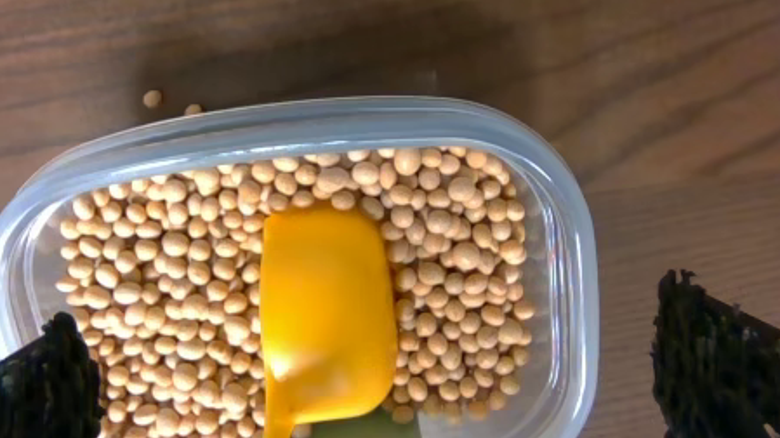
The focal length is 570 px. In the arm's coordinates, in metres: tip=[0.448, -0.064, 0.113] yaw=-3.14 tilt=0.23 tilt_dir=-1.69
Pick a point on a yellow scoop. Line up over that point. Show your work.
Yellow scoop: pixel (329, 324)
Where the gripper would land: (346, 231)
Gap right in the image ≈ -0.004 m
Gap up in the image ≈ -0.023 m
Image right, in the arm's axes = (cos(yaw), sin(yaw)) = (cos(-3.14), sin(-3.14)) = (-1.000, -0.002)
Image up, in the arm's axes = (-sin(yaw), cos(yaw)) = (0.002, -1.000)
Move = gap right × image right + gap up × image up = -0.004 × (-1.000, -0.002) + (-0.023) × (0.002, -1.000) = (0.004, 0.023) m
New position = tip + move = (0.448, -0.064) + (0.004, 0.023) = (0.452, -0.041) m
Distance to move = √(0.004² + 0.023²) = 0.023 m
Lined up before the move (within 0.02 m)? 0.023 ≥ 0.02, so no
